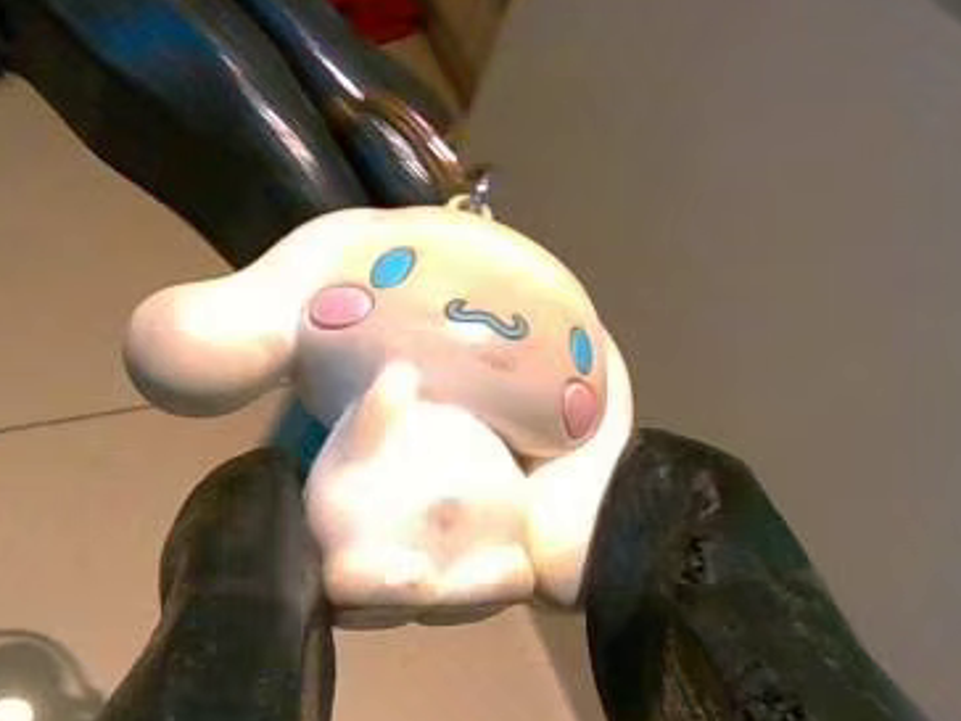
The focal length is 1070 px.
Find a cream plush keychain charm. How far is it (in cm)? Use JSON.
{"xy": [458, 363], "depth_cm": 9.1}
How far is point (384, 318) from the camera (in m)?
0.093
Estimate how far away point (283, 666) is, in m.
0.069
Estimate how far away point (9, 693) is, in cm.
85.3
